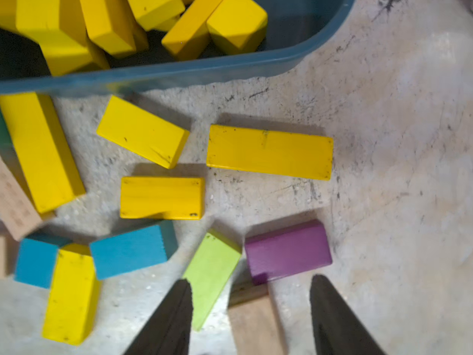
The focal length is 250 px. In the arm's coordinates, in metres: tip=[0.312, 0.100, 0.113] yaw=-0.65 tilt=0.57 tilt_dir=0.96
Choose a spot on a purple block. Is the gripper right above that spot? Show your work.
Purple block: pixel (287, 251)
Spot straight below the gripper: (252, 243)
Offset right in the picture: about 0.025 m
Offset up in the picture: about -0.005 m
Picture right, in the arm's axes = (cos(yaw), sin(yaw)) = (cos(-0.65), sin(-0.65)) = (0.796, -0.605)
Picture up, in the arm's axes = (-sin(yaw), cos(yaw)) = (0.605, 0.796)
Move = offset right * picture right + offset up * picture up = 0.025 * (0.796, -0.605) + (-0.005) * (0.605, 0.796) = (0.017, -0.019) m
Target = tip + move = (0.312, 0.100) + (0.017, -0.019) = (0.329, 0.081) m
Distance to move = sqrt(0.017^2 + (-0.019)^2) = 0.025 m
Lined up (within 0.02 m)? 0.025 >= 0.02, so no
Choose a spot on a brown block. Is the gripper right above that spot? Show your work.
Brown block: pixel (251, 308)
Spot straight below the gripper: (252, 243)
Offset right in the picture: about 0.000 m
Offset up in the picture: about -0.035 m
Picture right, in the arm's axes = (cos(yaw), sin(yaw)) = (cos(-0.65), sin(-0.65)) = (0.796, -0.605)
Picture up, in the arm's axes = (-sin(yaw), cos(yaw)) = (0.605, 0.796)
Move = offset right * picture right + offset up * picture up = 0.000 * (0.796, -0.605) + (-0.035) * (0.605, 0.796) = (-0.021, -0.028) m
Target = tip + move = (0.312, 0.100) + (-0.021, -0.028) = (0.291, 0.072) m
Distance to move = sqrt((-0.021)^2 + (-0.028)^2) = 0.035 m
Lined up (within 0.02 m)? 0.035 >= 0.02, so no
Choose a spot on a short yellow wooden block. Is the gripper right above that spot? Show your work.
Short yellow wooden block: pixel (241, 149)
Spot straight below the gripper: (252, 243)
Offset right in the picture: about -0.008 m
Offset up in the picture: about 0.063 m
Picture right, in the arm's axes = (cos(yaw), sin(yaw)) = (cos(-0.65), sin(-0.65)) = (0.796, -0.605)
Picture up, in the arm's axes = (-sin(yaw), cos(yaw)) = (0.605, 0.796)
Move = offset right * picture right + offset up * picture up = -0.008 * (0.796, -0.605) + 0.063 * (0.605, 0.796) = (0.032, 0.055) m
Target = tip + move = (0.312, 0.100) + (0.032, 0.055) = (0.344, 0.155) m
Distance to move = sqrt(0.032^2 + 0.055^2) = 0.064 m
Lined up (within 0.02 m)? 0.064 >= 0.02, so no
